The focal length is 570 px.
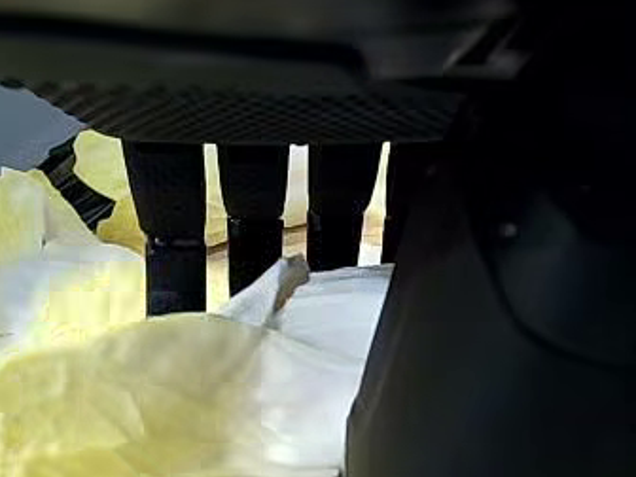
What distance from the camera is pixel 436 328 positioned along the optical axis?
6.0 centimetres

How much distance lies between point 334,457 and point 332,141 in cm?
7.8

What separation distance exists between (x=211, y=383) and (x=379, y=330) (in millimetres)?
80

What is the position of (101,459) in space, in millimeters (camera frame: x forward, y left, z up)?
(136, 54, -55)

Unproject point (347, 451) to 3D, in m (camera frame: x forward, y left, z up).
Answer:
(0.085, -0.005, -0.033)

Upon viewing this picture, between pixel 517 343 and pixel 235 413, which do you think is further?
pixel 235 413

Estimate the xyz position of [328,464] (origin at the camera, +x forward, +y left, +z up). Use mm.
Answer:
(127, -3, -52)

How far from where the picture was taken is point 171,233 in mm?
146

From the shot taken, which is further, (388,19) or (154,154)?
(154,154)

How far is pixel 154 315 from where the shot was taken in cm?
15.0

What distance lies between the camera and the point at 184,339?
0.142 m

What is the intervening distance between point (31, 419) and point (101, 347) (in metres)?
0.028

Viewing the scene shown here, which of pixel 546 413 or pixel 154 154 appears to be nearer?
pixel 546 413

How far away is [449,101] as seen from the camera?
0.065 metres

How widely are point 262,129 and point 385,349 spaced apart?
0.033 meters

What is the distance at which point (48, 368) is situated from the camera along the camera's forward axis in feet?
0.473

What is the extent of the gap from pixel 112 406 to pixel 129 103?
0.094 meters

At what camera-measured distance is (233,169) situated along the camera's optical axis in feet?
0.460

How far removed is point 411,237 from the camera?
6.5 cm

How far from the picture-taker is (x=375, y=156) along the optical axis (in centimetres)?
13.3
